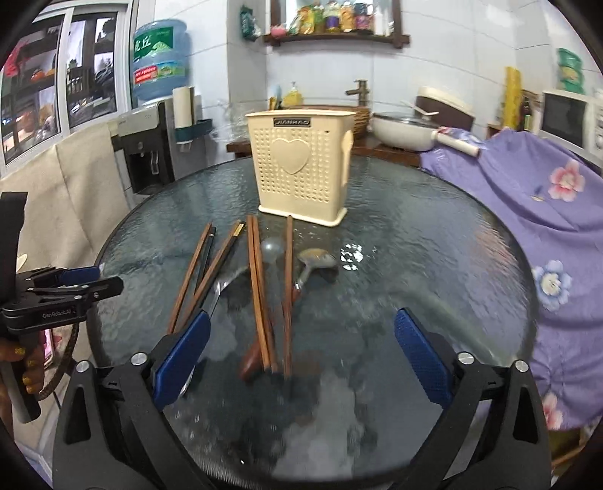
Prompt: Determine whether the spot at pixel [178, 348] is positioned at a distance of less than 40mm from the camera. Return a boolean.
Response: False

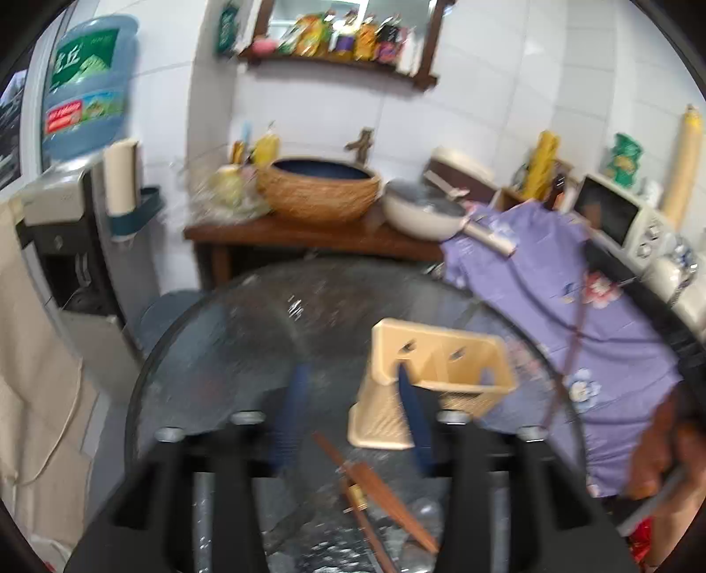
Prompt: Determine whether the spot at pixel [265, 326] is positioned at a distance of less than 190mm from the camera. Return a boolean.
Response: False

